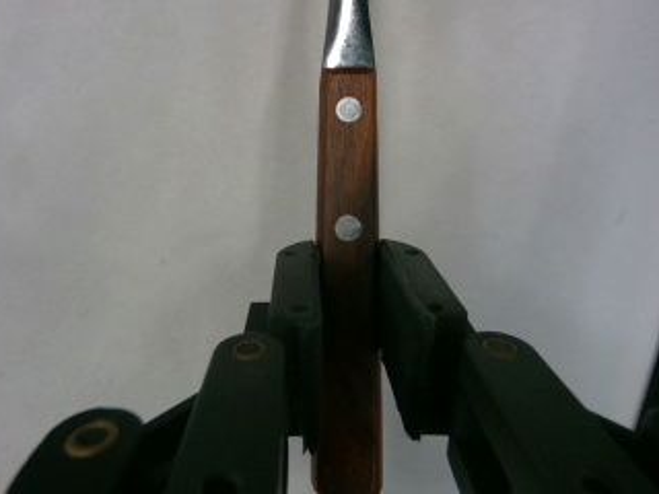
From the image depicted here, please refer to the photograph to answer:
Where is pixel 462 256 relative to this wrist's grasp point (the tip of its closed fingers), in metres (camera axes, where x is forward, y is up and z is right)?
(0.016, 0.005, 0.033)

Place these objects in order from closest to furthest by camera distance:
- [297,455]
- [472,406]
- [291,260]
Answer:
[472,406], [291,260], [297,455]

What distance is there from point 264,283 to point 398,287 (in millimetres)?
53

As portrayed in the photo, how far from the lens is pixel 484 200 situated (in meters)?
0.131

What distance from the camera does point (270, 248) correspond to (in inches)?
4.92

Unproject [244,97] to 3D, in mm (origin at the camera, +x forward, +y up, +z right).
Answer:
(126, 42, -24)

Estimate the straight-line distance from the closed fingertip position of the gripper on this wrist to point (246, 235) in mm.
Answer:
32

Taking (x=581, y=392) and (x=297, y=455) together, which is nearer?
(x=297, y=455)

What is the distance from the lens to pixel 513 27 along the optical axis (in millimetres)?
134

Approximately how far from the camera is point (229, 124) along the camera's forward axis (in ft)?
0.410

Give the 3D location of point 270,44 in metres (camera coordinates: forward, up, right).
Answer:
(0.127, 0.058, -0.017)

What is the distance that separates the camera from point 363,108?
9.0 centimetres

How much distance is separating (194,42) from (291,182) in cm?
4.8

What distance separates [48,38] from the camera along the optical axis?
0.397 ft

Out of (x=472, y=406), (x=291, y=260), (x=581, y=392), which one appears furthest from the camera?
(x=581, y=392)

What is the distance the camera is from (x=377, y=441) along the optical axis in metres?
0.088

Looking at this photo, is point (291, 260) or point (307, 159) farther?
point (307, 159)

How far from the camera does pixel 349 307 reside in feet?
0.294

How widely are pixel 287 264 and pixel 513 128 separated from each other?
0.283 feet

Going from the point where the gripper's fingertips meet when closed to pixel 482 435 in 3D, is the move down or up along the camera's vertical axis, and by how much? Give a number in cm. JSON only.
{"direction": "down", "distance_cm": 1.8}

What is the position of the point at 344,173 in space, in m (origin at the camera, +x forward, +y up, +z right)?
(0.090, 0.015, 0.003)

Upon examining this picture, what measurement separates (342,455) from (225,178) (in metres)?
0.078

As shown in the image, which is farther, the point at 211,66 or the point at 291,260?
the point at 211,66

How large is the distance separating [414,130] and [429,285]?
0.216ft

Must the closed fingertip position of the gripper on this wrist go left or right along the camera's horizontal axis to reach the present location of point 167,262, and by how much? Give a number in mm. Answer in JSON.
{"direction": "left", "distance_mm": 50}

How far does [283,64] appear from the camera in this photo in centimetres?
12.7
